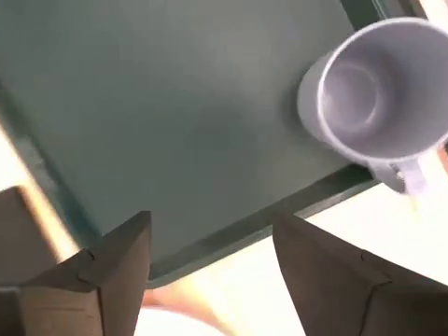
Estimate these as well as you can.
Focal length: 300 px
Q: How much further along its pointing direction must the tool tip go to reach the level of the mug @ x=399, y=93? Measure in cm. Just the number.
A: 15.9
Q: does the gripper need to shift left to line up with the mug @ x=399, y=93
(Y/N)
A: N
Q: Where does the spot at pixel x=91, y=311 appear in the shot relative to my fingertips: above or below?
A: below
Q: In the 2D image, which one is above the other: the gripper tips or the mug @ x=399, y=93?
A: the mug @ x=399, y=93
